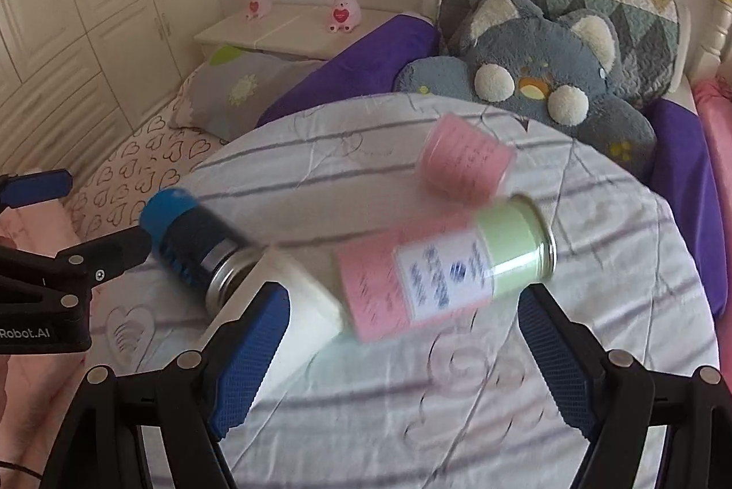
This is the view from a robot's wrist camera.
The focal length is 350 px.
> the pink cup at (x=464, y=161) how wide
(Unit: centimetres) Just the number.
6.9
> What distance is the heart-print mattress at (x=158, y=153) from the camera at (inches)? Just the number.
41.5
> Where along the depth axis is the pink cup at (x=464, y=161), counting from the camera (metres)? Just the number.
0.273
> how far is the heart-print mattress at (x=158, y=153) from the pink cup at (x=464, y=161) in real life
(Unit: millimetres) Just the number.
1219
